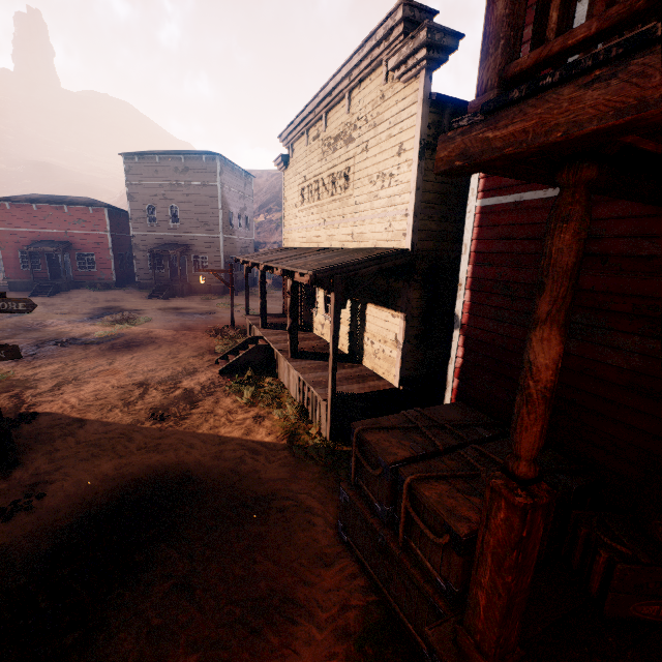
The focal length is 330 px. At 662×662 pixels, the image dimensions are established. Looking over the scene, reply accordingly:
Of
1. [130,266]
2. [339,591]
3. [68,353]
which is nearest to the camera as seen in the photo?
[339,591]

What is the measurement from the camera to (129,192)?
27469 millimetres

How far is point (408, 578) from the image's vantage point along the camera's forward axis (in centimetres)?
364

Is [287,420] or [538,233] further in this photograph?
[287,420]

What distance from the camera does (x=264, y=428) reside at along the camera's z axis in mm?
7852

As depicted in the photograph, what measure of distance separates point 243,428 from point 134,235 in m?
27.2

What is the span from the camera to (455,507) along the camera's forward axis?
10.4 feet

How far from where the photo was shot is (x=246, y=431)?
7.70 metres

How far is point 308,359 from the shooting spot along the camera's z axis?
977cm

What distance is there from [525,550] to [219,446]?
6157mm

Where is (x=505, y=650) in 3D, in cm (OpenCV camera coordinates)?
(132, 242, 251)

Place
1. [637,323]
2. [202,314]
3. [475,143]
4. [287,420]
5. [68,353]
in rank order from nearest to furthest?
1. [475,143]
2. [637,323]
3. [287,420]
4. [68,353]
5. [202,314]

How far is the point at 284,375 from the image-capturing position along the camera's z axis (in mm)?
10227

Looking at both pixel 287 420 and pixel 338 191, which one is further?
pixel 338 191

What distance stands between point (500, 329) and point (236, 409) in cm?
659

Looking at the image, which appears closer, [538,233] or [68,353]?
[538,233]

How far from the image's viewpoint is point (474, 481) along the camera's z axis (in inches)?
140

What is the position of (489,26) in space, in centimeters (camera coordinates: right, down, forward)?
(82, -158, 171)

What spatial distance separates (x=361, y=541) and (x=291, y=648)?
4.46 feet

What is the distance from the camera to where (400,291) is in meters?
7.64

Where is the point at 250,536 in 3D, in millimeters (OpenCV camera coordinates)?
(-1193, 3056, 4926)

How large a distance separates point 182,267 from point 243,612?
3707 cm

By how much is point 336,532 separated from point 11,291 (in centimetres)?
3532
